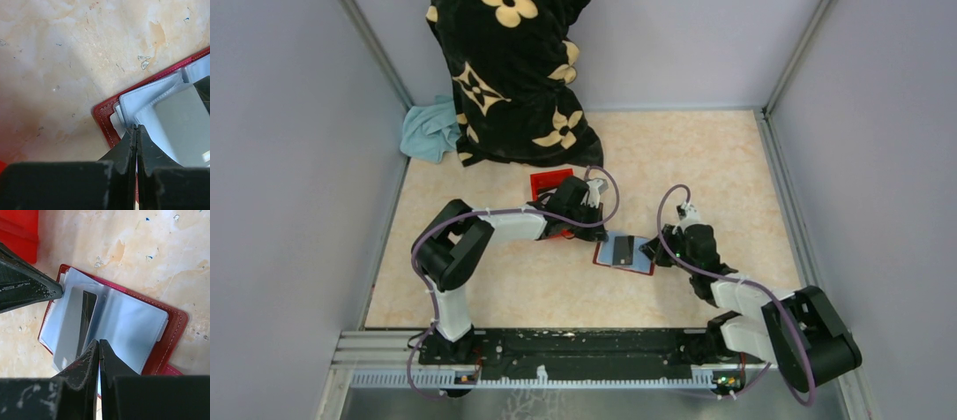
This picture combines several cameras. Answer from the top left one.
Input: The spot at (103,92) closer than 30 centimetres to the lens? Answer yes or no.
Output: yes
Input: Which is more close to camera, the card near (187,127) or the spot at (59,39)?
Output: The closer one is the spot at (59,39).
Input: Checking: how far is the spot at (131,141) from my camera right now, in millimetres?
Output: About 106 millimetres.
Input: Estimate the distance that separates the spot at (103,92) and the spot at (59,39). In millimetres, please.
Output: Roughly 46 millimetres in a straight line.
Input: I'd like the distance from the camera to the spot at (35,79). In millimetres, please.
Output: About 126 millimetres from the camera.
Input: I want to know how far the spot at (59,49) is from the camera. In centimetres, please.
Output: 12.7 centimetres, roughly.
